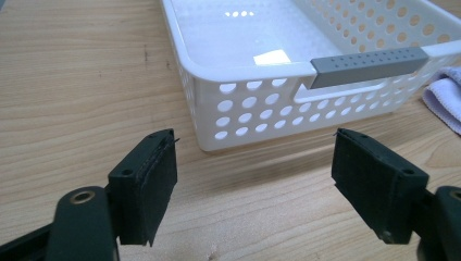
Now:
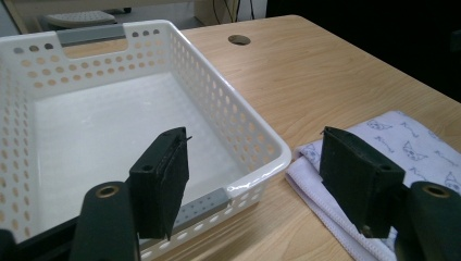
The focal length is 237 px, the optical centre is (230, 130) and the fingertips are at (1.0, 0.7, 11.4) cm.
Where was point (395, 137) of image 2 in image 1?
out of view
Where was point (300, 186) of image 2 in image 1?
[444, 105]
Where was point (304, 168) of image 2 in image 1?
[449, 89]
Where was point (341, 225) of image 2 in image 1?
out of view
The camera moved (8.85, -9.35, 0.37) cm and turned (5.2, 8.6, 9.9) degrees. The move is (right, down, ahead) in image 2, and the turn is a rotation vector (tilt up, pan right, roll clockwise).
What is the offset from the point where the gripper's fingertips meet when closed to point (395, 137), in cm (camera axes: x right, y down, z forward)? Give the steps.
Match in image 1: out of view, so can't triangulate
Depth by eye ≈ 29.5 cm
Right of the camera ≈ 20.7 cm
Down from the camera ≈ 0.9 cm
From the fingertips = (right, down, depth) − fingertips = (20.7, 0.9, 29.5) − (1.0, 0.7, 11.4) = (19.7, 0.2, 18.1) cm
Between the fingers? no
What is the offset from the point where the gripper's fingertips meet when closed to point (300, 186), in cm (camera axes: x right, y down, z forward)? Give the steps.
Match in image 1: (444, 105)
Lens distortion: small
Corrected for the turn = (444, 105) rotated by (-5.2, -8.6, -9.9) degrees = (380, 99)
Disparity in y = 99 − 186 = -87 px
Pixels from centre = 99 − 130 = -31 px
Depth = (focal length × move down − pixels from centre × move ahead) ÷ disparity = (237 × (-9.35) − (-31) × 0.37) ÷ (-87) = (-2215.95 − (-11.47)) ÷ (-87) = -2204.48 ÷ (-87) = 25.3 cm
Right of the camera = (x − centre x) × depth ÷ focal length = (300 − 230) × 25.3 ÷ 237 = 7.5 cm
Down from the camera = (y − centre y) × depth ÷ focal length = (186 − 130) × 25.3 ÷ 237 = 6.0 cm
From the fingertips = (right, down, depth) − fingertips = (7.5, 6.0, 25.3) − (1.0, 0.7, 11.4) = (6.5, 5.3, 13.9) cm
Between the fingers? no
